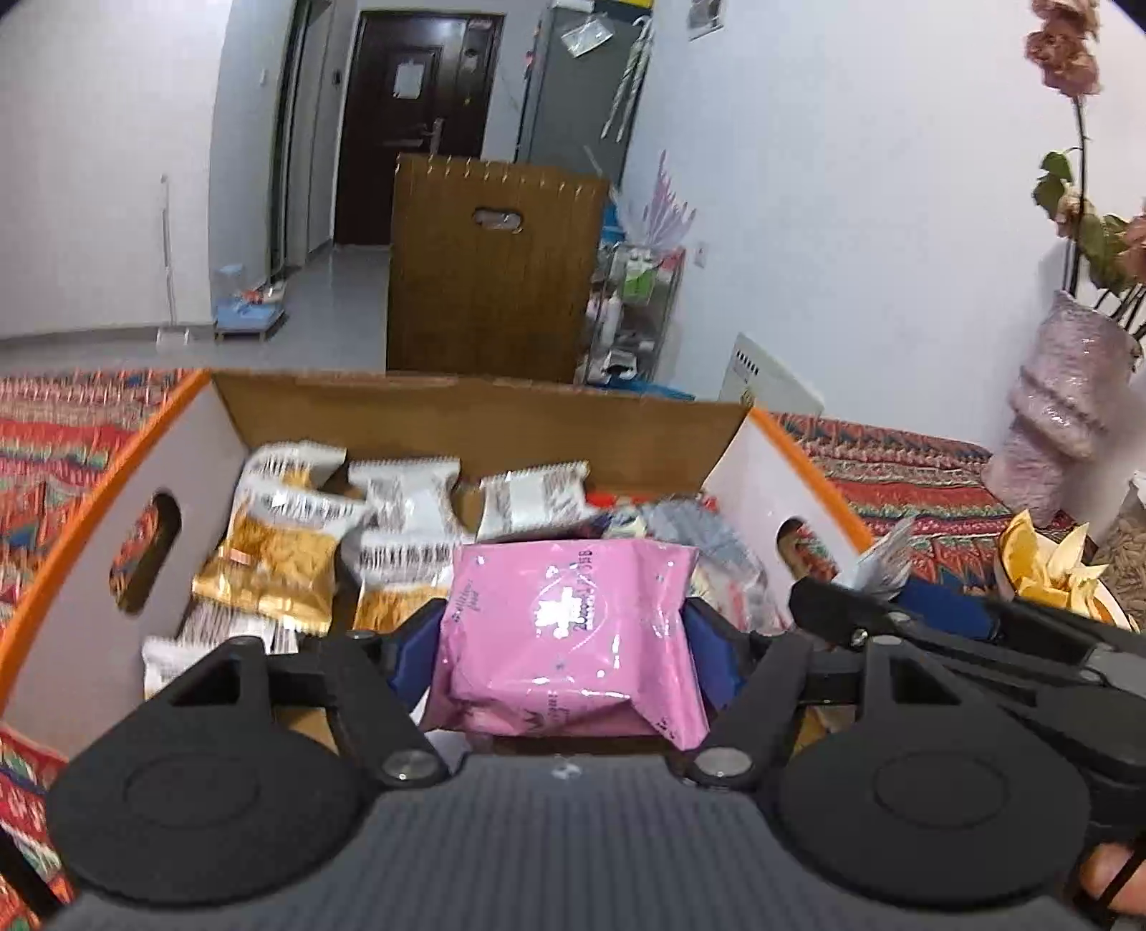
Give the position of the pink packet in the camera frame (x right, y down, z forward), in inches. (0.0, 1.5, 5.1)
